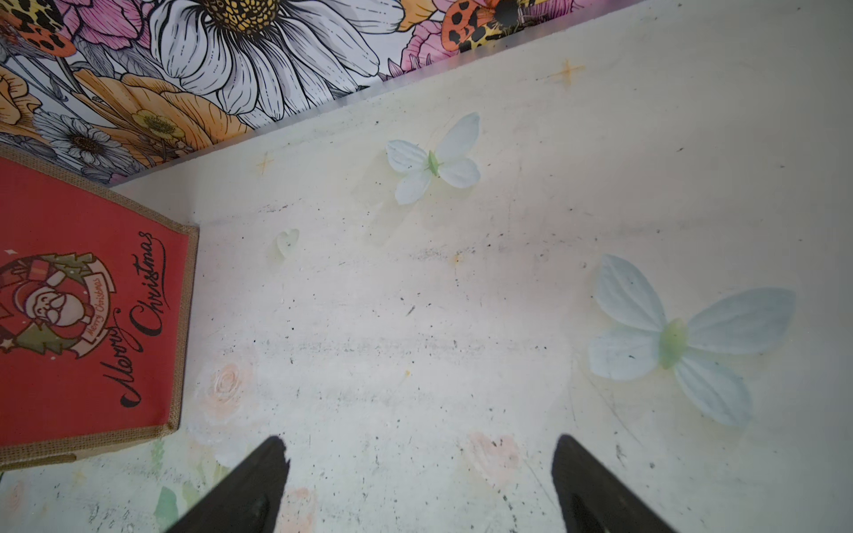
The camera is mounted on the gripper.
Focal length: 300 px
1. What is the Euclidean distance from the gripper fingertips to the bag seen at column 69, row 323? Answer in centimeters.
37.7
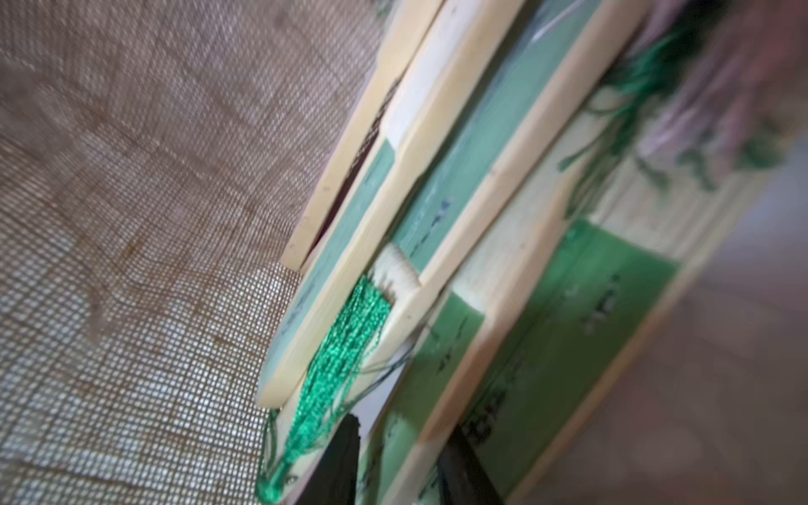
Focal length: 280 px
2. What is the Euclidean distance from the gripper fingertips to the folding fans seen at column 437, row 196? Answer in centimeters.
7.1
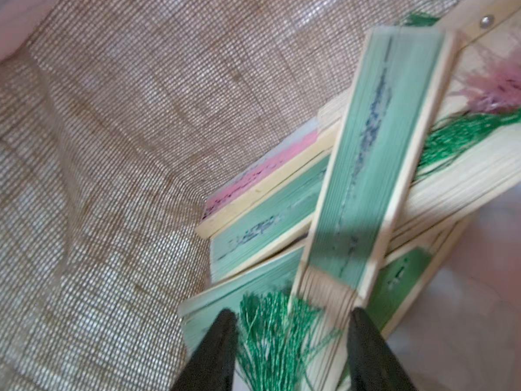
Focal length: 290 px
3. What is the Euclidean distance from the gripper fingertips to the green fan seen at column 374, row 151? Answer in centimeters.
7.3
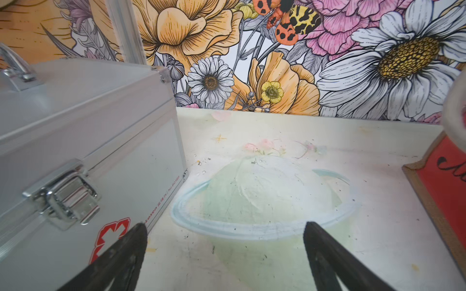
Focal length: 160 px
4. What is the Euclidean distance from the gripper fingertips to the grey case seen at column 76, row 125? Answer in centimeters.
11.3
